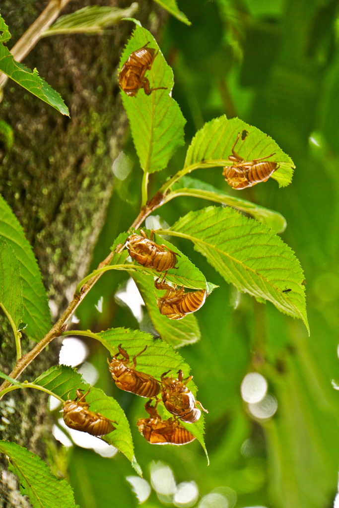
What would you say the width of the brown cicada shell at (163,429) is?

0.015 metres

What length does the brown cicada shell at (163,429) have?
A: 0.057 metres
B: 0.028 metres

B

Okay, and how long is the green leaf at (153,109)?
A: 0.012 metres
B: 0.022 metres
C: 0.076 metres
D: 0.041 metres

C

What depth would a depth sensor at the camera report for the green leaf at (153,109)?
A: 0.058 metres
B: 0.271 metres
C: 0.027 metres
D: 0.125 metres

B

